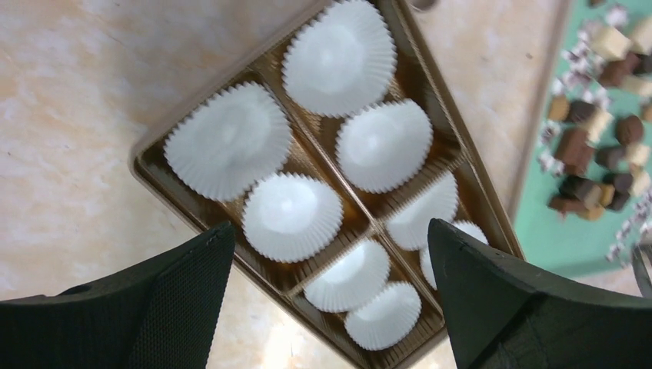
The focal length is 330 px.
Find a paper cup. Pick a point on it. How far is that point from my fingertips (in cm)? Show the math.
Where the fingertips would meet: pixel (331, 227), depth ≈ 14.9 cm
Paper cup: pixel (227, 146), depth ≈ 25.0 cm
Ahead = object depth - fingertip depth = 25.0 - 14.9 = 10.1 cm
Right of the fingertips ≈ -7.8 cm
Down from the fingertips ≈ -4.8 cm
Straight-line distance = √(ahead² + right² + down²) = √(10.1² + (-7.8)² + (-4.8)²) = 13.6 cm
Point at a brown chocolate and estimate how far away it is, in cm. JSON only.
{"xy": [621, 180], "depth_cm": 39.6}
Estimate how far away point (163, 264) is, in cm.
9.3
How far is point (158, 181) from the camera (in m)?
0.213
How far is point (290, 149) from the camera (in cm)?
25.5
